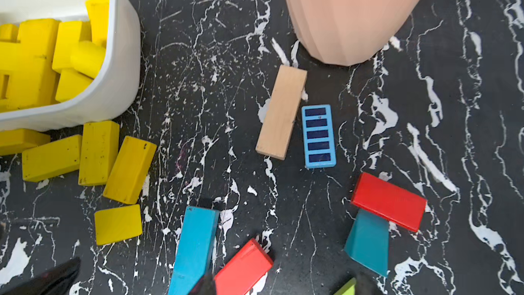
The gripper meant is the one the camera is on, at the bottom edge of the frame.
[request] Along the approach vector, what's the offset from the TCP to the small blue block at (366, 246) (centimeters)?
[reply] 9.3 centimetres
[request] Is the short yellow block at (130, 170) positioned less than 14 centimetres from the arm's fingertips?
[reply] no
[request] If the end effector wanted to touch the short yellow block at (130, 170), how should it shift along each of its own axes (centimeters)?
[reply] left: 15.7 centimetres / down: 5.1 centimetres / forward: 15.3 centimetres
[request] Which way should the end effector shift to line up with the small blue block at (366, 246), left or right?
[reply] right
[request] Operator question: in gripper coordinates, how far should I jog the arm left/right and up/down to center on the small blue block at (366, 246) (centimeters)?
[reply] right: 6.6 centimetres / down: 8.1 centimetres
